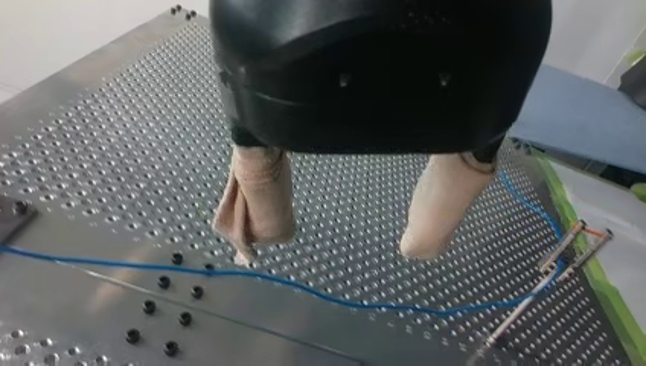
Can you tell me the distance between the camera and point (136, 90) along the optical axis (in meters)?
0.637

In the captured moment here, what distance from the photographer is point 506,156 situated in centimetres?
94.9

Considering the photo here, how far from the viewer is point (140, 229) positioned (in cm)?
44.4

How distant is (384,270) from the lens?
52.6cm

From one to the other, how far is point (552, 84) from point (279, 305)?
1.222 meters

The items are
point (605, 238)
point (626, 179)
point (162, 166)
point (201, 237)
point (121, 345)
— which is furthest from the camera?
point (626, 179)

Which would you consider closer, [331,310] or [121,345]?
[121,345]

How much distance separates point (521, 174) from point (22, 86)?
5.311 ft

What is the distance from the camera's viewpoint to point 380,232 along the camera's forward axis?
0.580 meters

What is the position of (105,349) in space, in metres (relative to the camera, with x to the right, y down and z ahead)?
(-0.163, 0.112, 0.341)

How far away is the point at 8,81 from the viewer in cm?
158.6

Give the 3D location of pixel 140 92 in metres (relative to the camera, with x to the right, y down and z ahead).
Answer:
(-0.258, -0.145, 0.639)

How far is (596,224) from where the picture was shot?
84.2 cm

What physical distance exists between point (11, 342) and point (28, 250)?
0.088 meters

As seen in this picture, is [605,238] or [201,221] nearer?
[605,238]

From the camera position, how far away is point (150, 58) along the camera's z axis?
0.727m

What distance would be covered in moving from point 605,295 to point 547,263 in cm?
29.7
